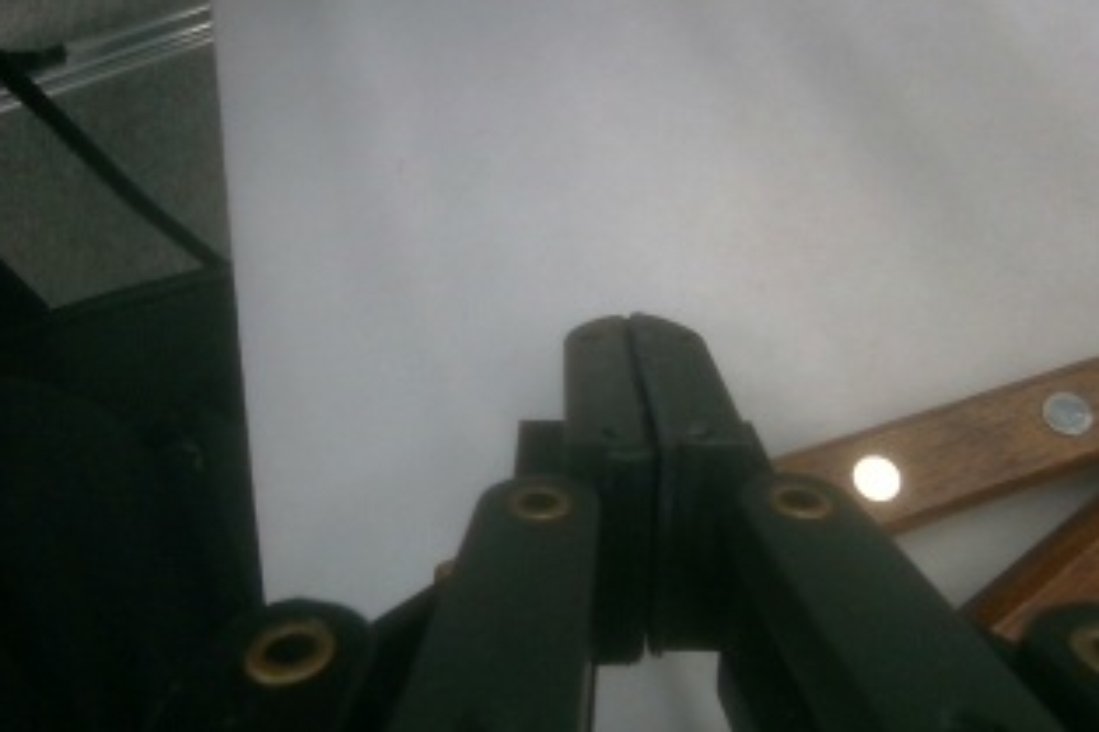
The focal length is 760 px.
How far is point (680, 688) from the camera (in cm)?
10.2
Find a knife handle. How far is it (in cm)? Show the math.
Location: (974, 450)
Edge pixels: (955, 405), (984, 499)
Size in the image = sqrt((984 - 955)^2 + (499 - 405)^2) = 98 px
True size ≈ 1.2 cm
Distance = focal length * true size / size in the image = 760 * 1.2 / 98 = 9.3 cm
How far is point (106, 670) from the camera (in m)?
0.143
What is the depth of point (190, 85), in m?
1.035
